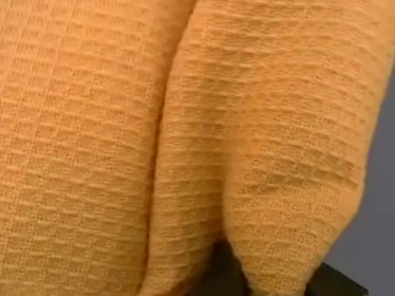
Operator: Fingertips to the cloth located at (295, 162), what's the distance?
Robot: around 3.8 cm
